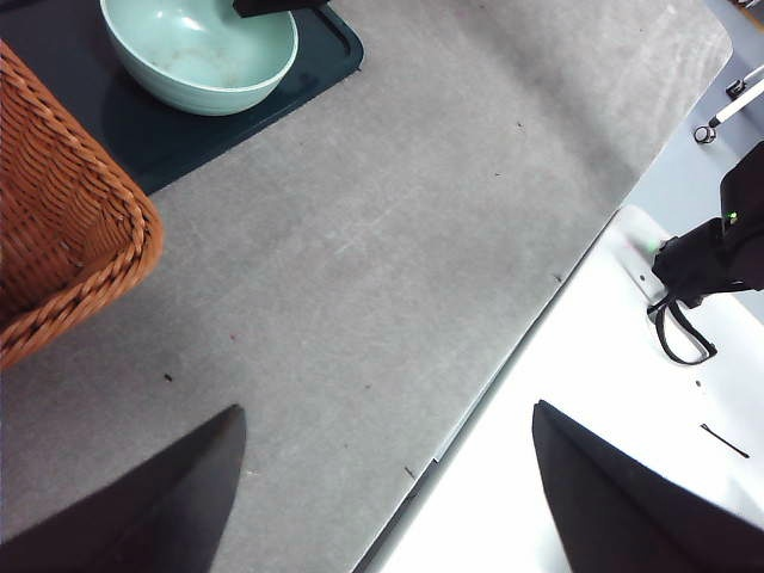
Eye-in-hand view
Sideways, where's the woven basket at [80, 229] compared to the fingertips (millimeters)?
left 170 millimeters
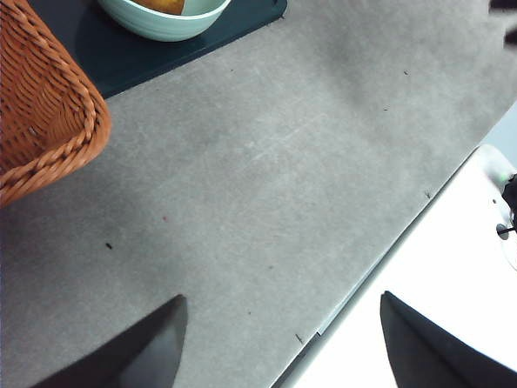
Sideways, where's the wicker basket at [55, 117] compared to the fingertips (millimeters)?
left 149 millimeters
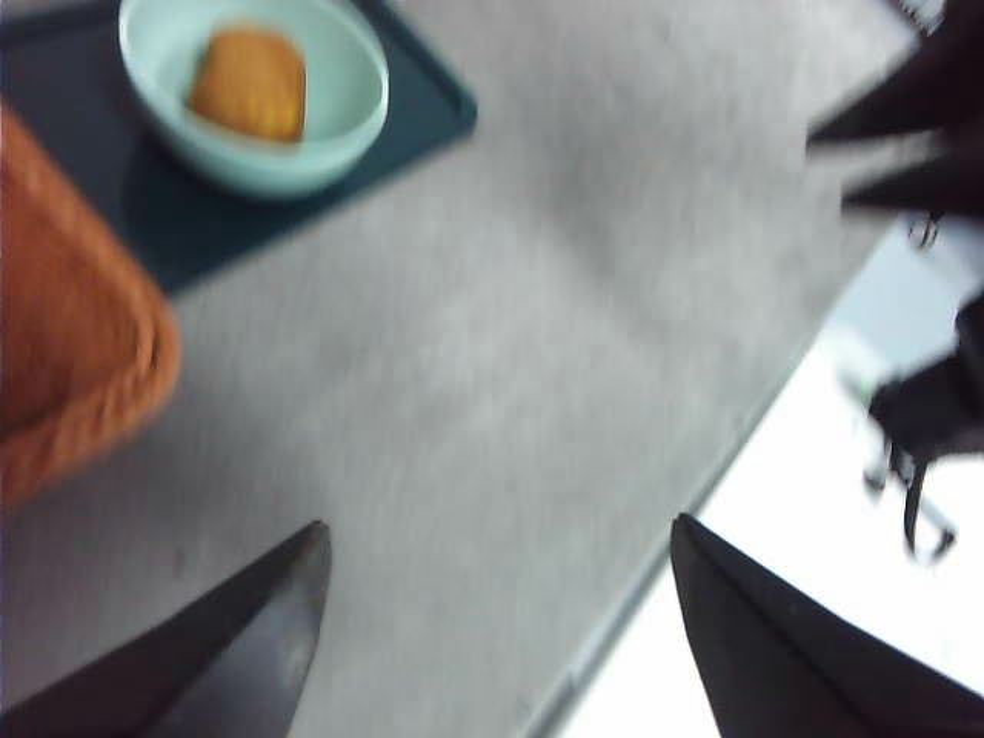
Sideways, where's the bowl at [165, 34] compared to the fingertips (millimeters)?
left 170 millimeters
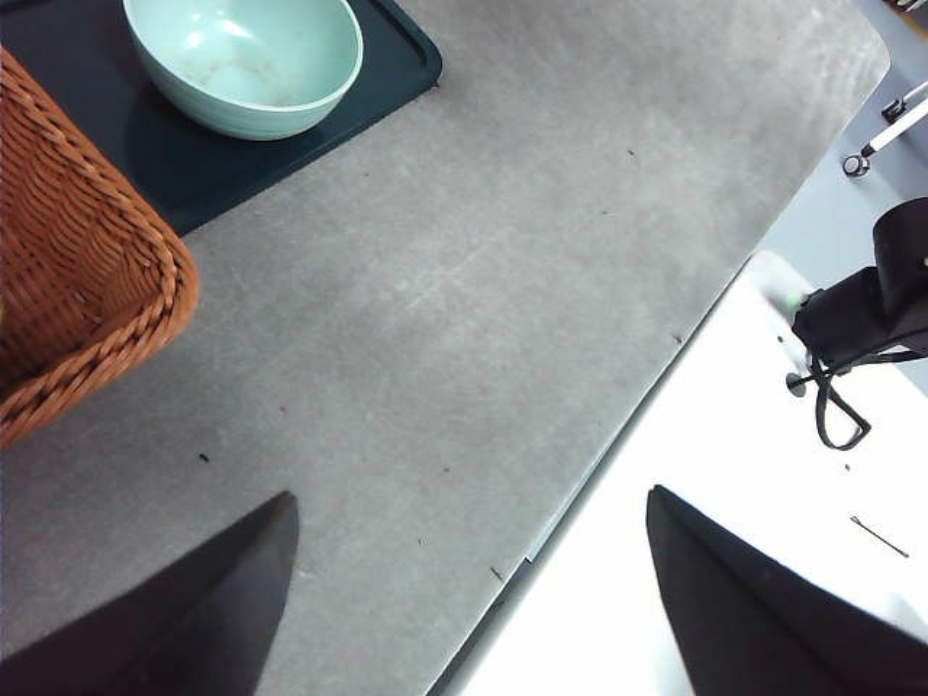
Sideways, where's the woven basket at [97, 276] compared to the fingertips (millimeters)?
left 171 millimeters
